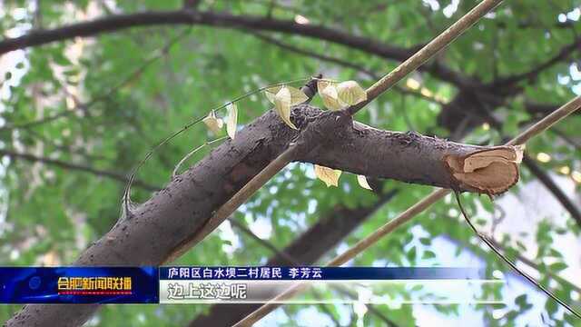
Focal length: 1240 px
Measured point to point, the cut branch end at (487,169) and the yellow leaf at (283,105) are 0.26m apart.
